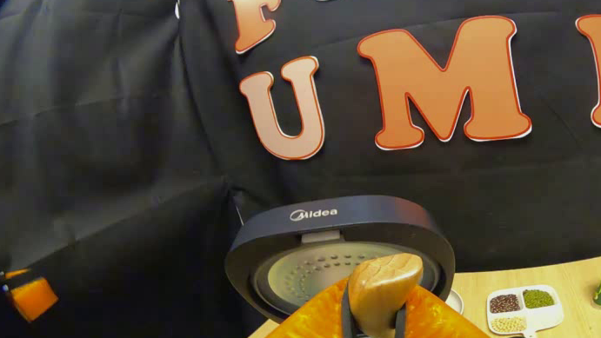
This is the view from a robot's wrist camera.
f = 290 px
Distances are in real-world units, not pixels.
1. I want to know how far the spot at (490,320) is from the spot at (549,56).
653 mm
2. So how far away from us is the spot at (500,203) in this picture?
521 mm
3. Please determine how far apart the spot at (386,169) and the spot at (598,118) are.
556 mm
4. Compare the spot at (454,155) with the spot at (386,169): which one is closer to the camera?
the spot at (454,155)
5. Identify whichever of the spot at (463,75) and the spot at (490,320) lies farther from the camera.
the spot at (463,75)
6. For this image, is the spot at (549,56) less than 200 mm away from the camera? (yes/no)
no
